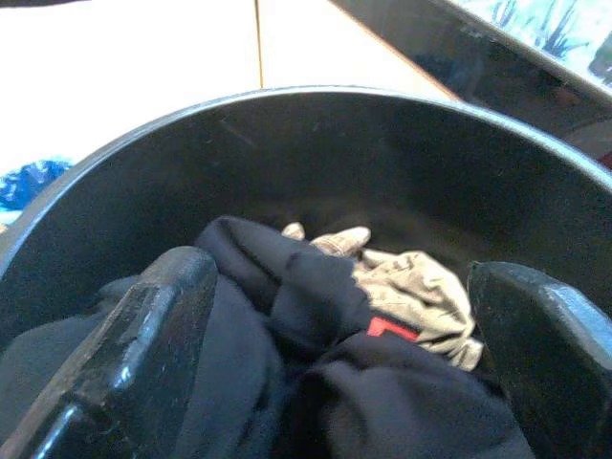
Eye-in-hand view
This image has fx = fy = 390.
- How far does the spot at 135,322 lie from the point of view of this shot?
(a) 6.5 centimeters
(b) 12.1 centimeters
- a
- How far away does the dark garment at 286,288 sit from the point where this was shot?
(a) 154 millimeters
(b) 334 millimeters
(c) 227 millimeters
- c
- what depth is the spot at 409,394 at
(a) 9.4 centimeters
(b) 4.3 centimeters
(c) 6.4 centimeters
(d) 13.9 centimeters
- d
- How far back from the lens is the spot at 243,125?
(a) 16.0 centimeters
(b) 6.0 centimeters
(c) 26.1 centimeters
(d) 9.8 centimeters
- c
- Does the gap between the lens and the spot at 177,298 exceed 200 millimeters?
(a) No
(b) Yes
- a
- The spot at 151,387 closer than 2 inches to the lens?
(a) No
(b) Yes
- a
